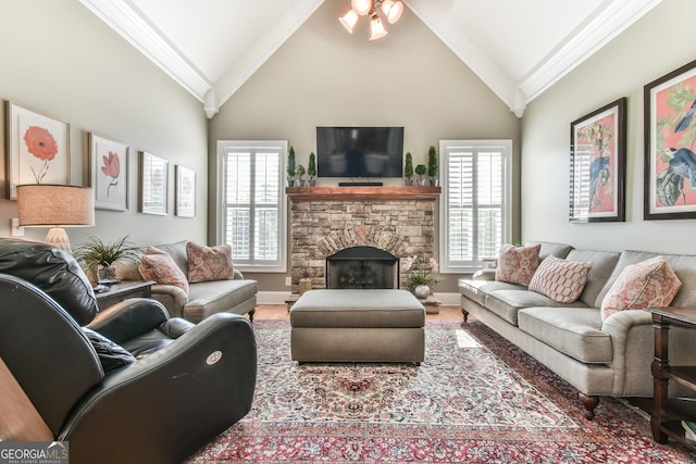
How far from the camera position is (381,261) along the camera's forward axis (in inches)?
198

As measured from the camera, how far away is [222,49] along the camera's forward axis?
15.2ft

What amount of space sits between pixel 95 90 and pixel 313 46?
303cm

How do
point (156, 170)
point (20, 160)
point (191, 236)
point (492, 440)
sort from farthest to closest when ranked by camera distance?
point (191, 236) → point (156, 170) → point (20, 160) → point (492, 440)

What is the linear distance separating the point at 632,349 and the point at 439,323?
7.59 feet

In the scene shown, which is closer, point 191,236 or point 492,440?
point 492,440

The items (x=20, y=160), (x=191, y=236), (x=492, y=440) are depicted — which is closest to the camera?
(x=492, y=440)

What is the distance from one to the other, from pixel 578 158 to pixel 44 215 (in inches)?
183

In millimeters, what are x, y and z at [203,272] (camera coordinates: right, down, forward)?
(-1611, 450, 3984)

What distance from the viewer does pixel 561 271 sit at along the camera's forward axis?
3174 mm

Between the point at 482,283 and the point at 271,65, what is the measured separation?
412cm

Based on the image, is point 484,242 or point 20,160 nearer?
point 20,160

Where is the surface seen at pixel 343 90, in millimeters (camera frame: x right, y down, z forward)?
(-70, -2036, 5133)

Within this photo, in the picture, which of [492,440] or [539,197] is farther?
[539,197]

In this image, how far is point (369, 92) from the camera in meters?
5.13

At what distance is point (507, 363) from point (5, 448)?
3.05 meters

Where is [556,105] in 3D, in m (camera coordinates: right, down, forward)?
(2.50, -1.51, 4.28)

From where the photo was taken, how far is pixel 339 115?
514cm

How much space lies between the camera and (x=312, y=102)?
16.9 feet

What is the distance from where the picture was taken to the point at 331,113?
16.9 ft

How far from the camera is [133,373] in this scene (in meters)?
1.31

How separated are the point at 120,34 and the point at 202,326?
10.7 feet

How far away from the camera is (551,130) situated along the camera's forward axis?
4.38 metres
